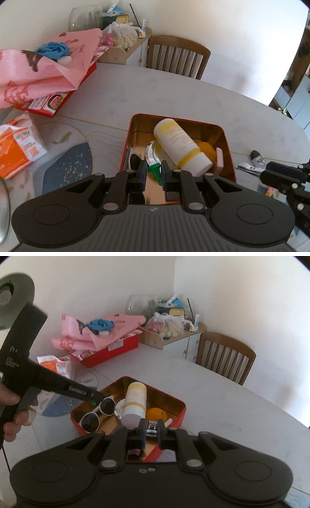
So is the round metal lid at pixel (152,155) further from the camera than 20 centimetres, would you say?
Yes.
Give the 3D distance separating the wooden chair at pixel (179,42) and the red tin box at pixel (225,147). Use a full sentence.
In the real scene, the wooden chair at pixel (179,42) and the red tin box at pixel (225,147) are separated by 91.2 centimetres, point to point.
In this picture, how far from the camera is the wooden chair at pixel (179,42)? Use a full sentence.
In this image, the depth of the wooden chair at pixel (179,42) is roughly 88.4 centimetres.
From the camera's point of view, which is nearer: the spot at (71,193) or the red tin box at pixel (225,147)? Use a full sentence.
Between the spot at (71,193) and the red tin box at pixel (225,147), the lens is nearest to the spot at (71,193).
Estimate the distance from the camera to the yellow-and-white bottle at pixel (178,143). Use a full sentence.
Along the camera's viewing axis, the yellow-and-white bottle at pixel (178,143) is 21.1 centimetres out.
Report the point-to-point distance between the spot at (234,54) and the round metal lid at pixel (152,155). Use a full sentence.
The distance of the spot at (234,54) from the round metal lid at pixel (152,155) is about 112.5 centimetres.
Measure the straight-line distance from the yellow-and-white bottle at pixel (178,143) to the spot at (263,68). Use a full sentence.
Taking depth into account, the yellow-and-white bottle at pixel (178,143) and the spot at (263,68) are 128.4 centimetres apart.
